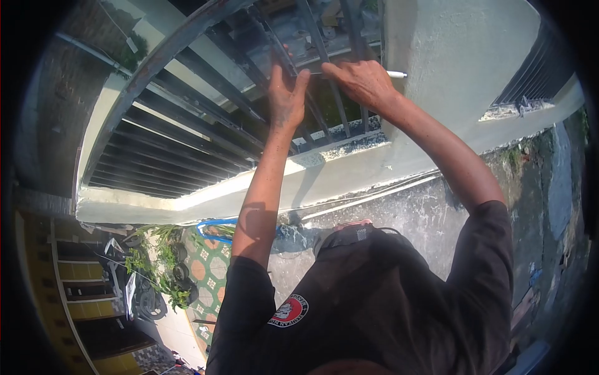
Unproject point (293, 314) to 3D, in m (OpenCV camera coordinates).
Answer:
(-0.016, 0.183, 0.242)

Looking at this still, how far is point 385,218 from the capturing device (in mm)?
1693

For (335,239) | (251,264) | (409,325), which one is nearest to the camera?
(409,325)

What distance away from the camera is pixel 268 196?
0.341m

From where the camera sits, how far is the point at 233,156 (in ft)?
1.965

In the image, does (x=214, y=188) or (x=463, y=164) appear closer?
(x=463, y=164)

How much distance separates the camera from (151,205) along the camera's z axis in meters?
0.719

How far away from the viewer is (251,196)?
33.8 cm

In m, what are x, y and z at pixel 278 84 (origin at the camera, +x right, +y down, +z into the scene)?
(-0.044, -0.179, 0.288)

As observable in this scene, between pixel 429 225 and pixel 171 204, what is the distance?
2064 millimetres

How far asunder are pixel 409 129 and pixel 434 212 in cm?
171.9

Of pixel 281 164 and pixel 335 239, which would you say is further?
pixel 335 239

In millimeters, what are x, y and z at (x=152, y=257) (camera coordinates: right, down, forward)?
(-2037, 894, 1857)

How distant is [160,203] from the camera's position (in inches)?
30.96

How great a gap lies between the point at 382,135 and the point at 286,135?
0.426 meters

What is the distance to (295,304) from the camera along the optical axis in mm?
265

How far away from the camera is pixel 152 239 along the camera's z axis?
1946 mm

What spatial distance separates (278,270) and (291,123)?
193.3cm

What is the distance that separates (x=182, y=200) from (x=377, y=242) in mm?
931

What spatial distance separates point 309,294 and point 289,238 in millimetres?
1780

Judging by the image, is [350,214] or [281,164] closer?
[281,164]

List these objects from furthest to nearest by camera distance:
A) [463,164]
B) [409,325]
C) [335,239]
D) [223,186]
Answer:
[223,186]
[335,239]
[463,164]
[409,325]

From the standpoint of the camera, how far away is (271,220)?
1.166 ft
